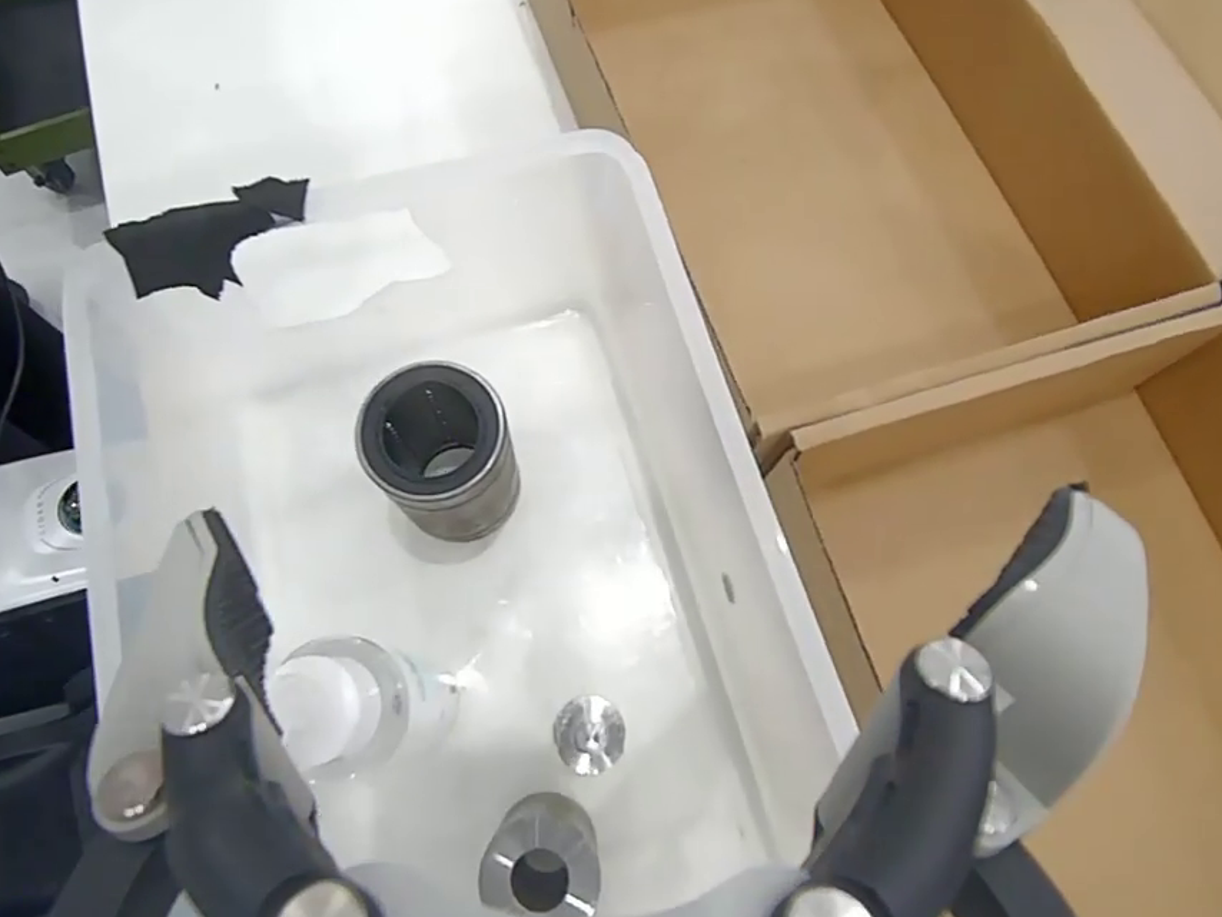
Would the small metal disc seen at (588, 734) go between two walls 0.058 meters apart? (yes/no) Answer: yes
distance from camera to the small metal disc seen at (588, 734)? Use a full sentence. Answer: The estimated depth of the small metal disc seen at (588, 734) from the camera is 26.9 centimeters.
